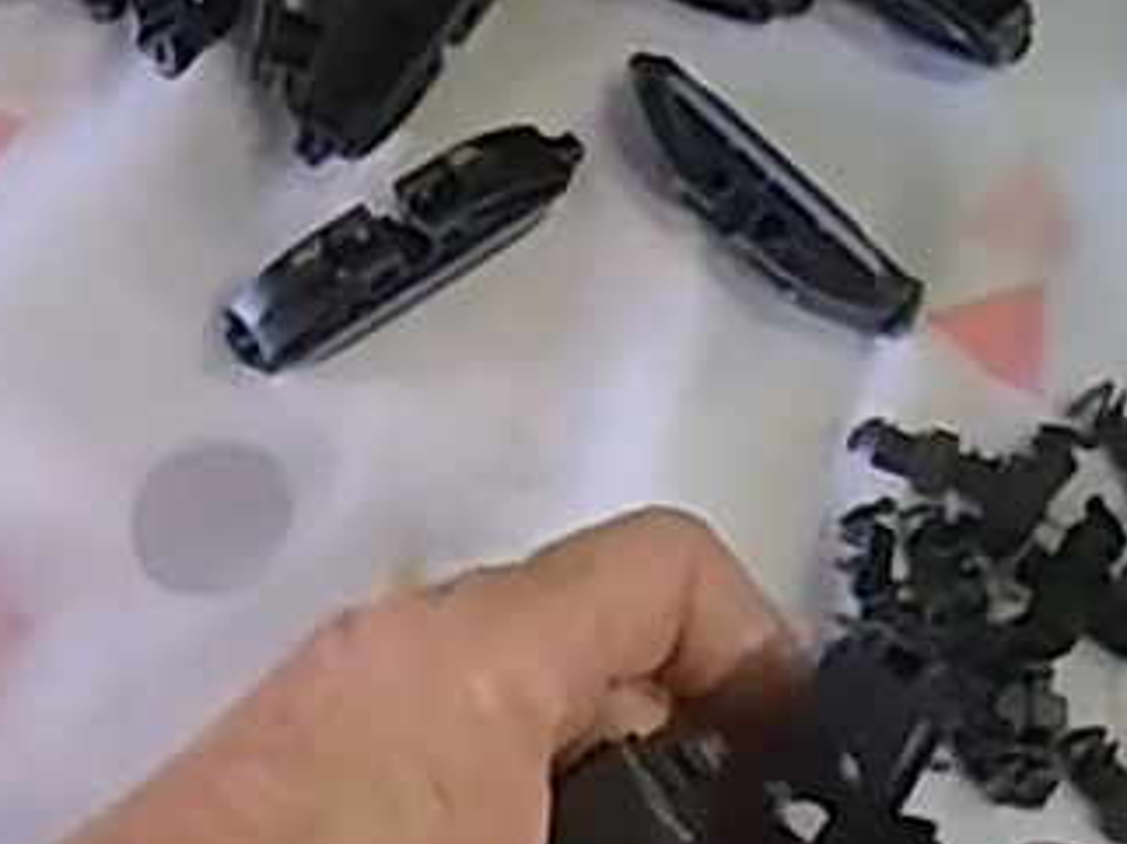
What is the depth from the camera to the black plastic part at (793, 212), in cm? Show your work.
Edge pixels: (628, 70), (911, 326)
Actual size across the view: about 8.0 cm
Apparent size = sqrt((911 - 628)^2 + (326 - 70)^2) = 382 px
Focal length: about 1990 px
Depth = focal length * actual size / apparent size = 1990 * 8.0 / 382 = 41.7 cm
